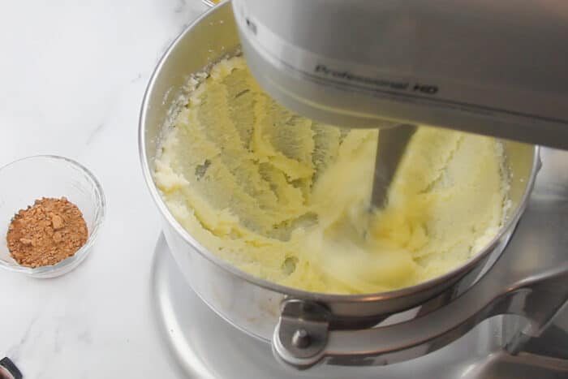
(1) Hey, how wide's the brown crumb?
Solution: 5.2 cm wide.
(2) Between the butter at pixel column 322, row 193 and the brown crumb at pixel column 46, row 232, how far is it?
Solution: 18.2 cm or so.
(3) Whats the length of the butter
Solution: Somewhere around 20.5 cm.
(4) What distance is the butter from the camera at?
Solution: The butter sits about 61.8 cm away.
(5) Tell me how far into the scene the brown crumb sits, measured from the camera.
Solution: 64.4 cm or so.
